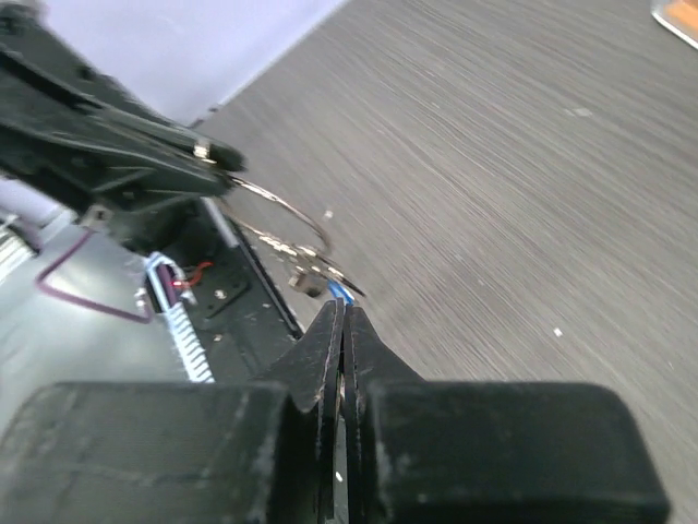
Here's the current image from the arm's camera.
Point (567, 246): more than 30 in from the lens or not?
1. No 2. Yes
1.
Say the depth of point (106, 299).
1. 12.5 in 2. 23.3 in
2.
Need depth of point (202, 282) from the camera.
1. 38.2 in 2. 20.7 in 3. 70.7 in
2.
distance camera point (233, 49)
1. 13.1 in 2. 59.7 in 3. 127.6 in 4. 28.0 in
4.
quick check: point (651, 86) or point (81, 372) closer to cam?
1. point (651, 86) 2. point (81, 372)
1.
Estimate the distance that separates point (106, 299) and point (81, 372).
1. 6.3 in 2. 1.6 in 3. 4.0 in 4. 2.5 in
3.
